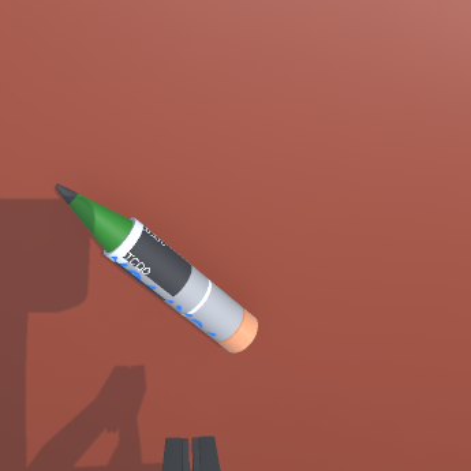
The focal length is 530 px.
Prompt: how far to strafe and how far to raise or lower to aim at the marker at (165, 273)
Measure in cm.
Response: 0.7 cm left, 0.7 cm up.

Prompt: How far is the point at (168, 318) beyond where the jaws currently end, along the gripper axis? Measure in cm.
Response: 9.1 cm.

Prompt: Work out how far left or right the point at (168, 318) is from the claw. Measure in cm.
Response: 0.7 cm left.

Prompt: Distance from the jaw tips to the marker at (165, 273) along the approach axis? Measure in cm.
Response: 7.4 cm.

